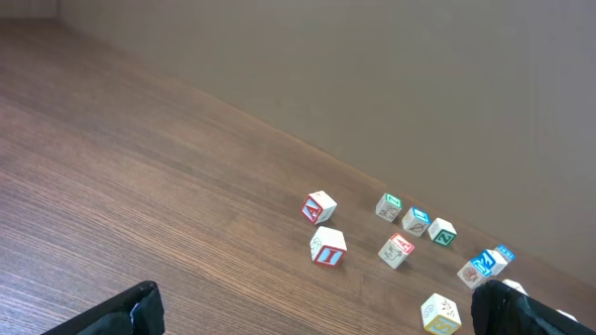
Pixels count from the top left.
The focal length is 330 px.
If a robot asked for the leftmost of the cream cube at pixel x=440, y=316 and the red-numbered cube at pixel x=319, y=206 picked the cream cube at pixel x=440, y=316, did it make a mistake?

yes

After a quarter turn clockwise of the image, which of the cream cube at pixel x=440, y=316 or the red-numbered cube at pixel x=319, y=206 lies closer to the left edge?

the cream cube

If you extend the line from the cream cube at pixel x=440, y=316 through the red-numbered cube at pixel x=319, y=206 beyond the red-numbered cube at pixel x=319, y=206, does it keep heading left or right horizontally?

left

